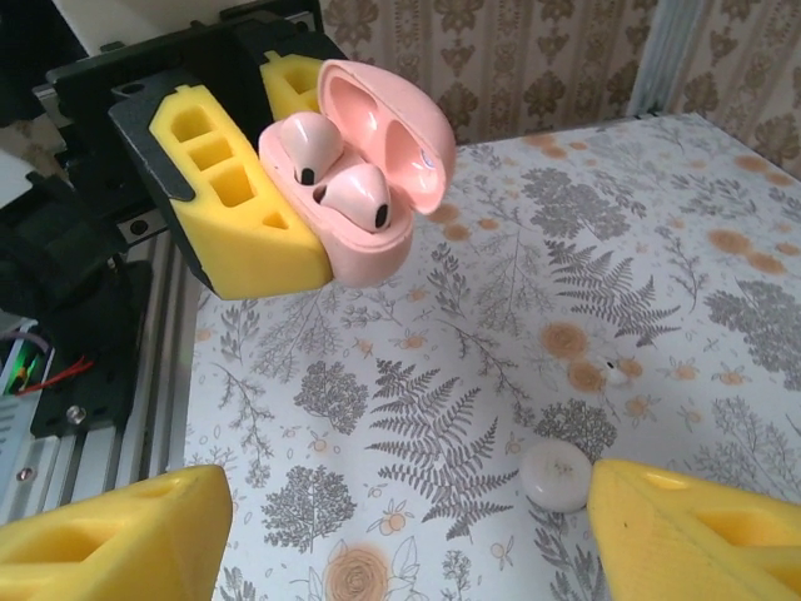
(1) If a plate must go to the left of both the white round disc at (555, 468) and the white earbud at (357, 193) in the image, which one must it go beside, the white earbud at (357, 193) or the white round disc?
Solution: the white earbud
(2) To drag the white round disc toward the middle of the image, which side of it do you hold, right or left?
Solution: left
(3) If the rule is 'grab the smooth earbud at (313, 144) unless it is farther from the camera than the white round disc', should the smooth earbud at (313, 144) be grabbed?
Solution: yes
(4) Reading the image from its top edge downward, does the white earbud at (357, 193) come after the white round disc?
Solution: no
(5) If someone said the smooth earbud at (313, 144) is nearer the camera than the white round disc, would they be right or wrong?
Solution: right
